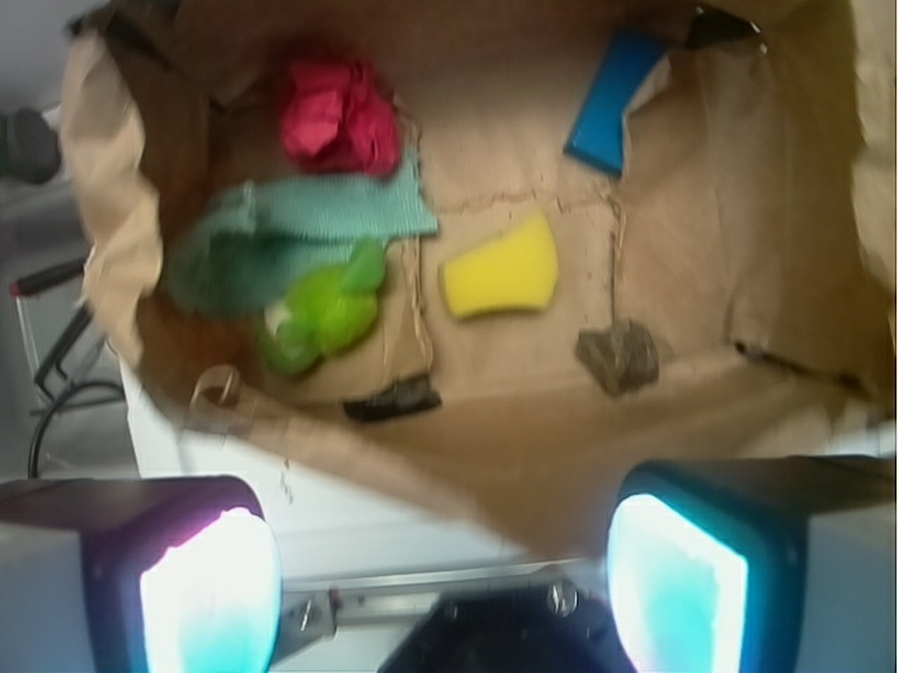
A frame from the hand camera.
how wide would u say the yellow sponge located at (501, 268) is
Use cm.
Somewhere near 3.5 centimetres.
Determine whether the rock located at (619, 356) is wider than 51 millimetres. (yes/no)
no
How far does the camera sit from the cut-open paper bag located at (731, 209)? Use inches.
Maybe 8.8 inches.
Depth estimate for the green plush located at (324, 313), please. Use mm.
About 210 millimetres.
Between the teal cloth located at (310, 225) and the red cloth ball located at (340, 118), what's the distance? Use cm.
Around 5.9 centimetres.
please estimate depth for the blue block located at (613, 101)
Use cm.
It's 21.3 centimetres away.
